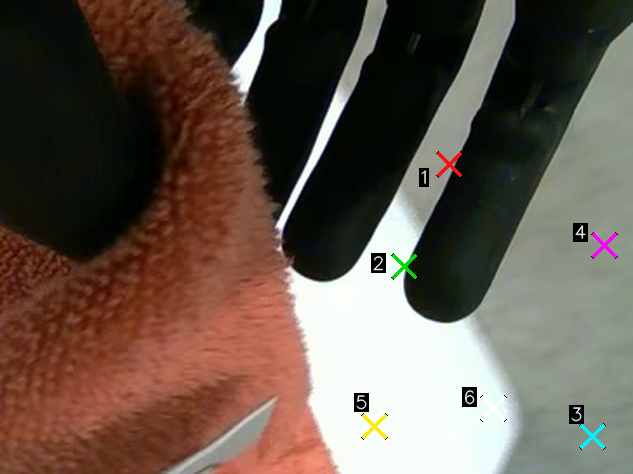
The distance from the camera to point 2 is 687mm.
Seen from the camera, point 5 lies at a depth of 527mm.
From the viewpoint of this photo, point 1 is 726mm away.
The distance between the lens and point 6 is 709mm.
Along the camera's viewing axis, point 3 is 737mm out.
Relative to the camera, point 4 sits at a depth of 682mm.
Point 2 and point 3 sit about 276mm from each other.
